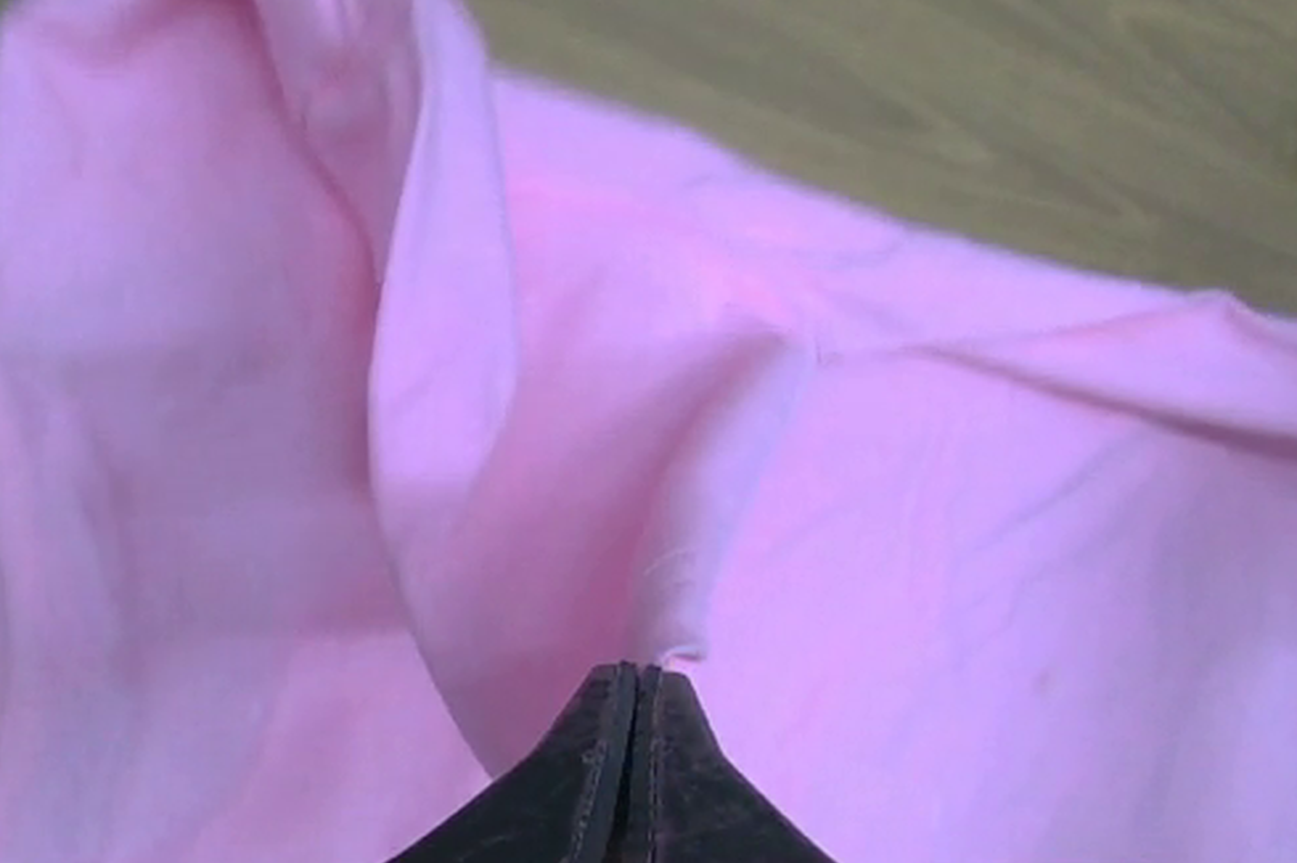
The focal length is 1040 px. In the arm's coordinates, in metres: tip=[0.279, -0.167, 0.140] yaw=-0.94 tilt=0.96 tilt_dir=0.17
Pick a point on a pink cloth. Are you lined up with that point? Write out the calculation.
Pink cloth: at (395, 387)
Going straight down, the gripper lands at: (423, 627)
Gap right in the picture ≈ -0.007 m
Gap up in the picture ≈ 0.052 m
Picture right, in the arm's axes = (cos(yaw), sin(yaw)) = (cos(-0.94), sin(-0.94)) = (0.590, -0.808)
Picture up, in the arm's axes = (-sin(yaw), cos(yaw)) = (0.808, 0.590)
Move = gap right * picture right + gap up * picture up = -0.007 * (0.590, -0.808) + 0.052 * (0.808, 0.590) = (0.038, 0.036) m
Target = tip + move = (0.279, -0.167) + (0.038, 0.036) = (0.317, -0.131) m
Distance to move = sqrt(0.038^2 + 0.036^2) = 0.052 m
Lined up (within 0.02 m)? 0.052 >= 0.02, so no
